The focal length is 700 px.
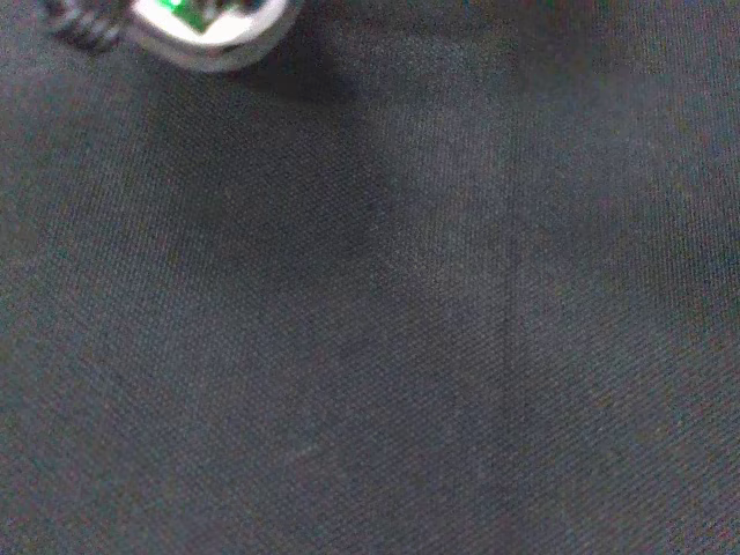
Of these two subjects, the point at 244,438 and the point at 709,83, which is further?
the point at 709,83

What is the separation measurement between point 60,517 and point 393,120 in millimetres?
79

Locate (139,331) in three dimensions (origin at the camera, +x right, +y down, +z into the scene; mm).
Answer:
(-34, 8, 104)

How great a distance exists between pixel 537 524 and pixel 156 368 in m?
0.058

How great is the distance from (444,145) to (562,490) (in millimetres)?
59

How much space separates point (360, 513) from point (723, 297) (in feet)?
0.219

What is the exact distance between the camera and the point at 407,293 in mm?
110

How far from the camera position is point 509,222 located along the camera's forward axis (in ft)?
0.383

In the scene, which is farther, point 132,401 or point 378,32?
point 378,32

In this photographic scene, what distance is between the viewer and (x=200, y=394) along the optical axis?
0.101 metres

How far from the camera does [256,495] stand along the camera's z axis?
0.096m

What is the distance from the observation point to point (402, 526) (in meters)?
0.096

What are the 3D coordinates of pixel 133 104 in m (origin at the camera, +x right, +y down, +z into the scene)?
(-0.040, -0.029, 0.119)

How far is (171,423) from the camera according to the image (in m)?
0.099

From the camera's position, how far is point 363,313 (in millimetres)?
108

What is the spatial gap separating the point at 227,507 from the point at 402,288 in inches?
1.61

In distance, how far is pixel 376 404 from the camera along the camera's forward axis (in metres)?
0.103

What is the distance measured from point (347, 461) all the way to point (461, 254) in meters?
0.038

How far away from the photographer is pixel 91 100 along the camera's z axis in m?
0.119

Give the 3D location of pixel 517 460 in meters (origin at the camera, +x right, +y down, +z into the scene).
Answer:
(0.021, 0.026, 0.101)
